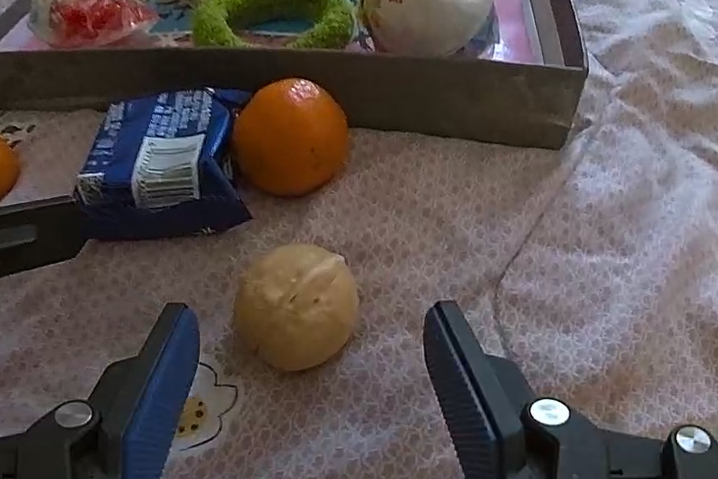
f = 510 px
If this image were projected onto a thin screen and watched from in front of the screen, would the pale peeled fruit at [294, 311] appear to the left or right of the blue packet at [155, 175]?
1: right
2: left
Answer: 1: right
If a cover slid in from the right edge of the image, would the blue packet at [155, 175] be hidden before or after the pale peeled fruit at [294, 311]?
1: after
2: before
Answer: 1: after
